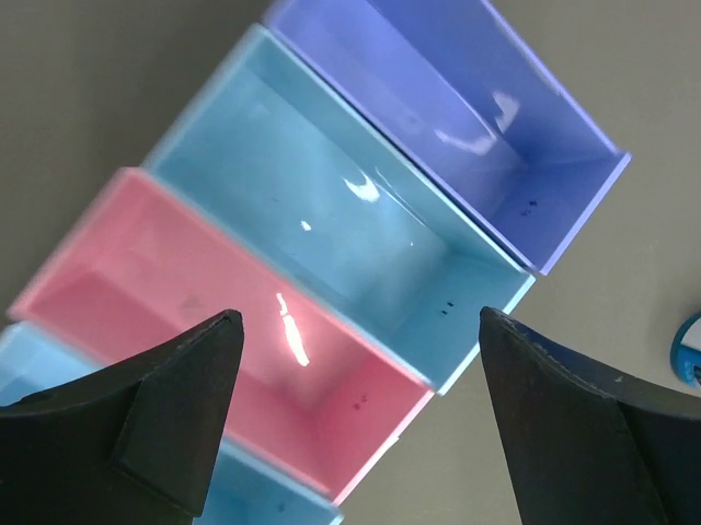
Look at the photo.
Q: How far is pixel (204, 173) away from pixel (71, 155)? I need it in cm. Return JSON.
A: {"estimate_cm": 6.6}
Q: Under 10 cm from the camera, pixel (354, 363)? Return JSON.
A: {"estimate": false}
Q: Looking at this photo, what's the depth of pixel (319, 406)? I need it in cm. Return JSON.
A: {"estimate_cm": 27.7}
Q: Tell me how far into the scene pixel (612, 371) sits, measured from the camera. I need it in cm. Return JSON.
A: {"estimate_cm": 8.8}
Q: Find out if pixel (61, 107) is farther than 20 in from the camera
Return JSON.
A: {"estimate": false}
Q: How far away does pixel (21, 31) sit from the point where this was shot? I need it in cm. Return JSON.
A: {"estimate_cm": 20.4}
